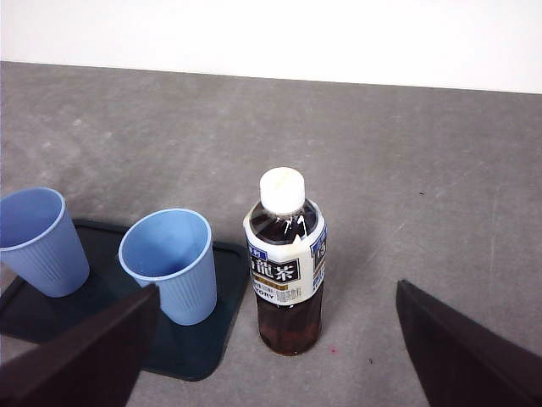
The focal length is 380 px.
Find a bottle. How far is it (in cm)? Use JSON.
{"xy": [284, 226], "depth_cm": 26.2}
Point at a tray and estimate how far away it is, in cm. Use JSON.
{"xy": [185, 352], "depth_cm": 38.0}
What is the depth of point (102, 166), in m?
0.585
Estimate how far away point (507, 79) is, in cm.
67.1
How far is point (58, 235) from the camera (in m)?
0.376
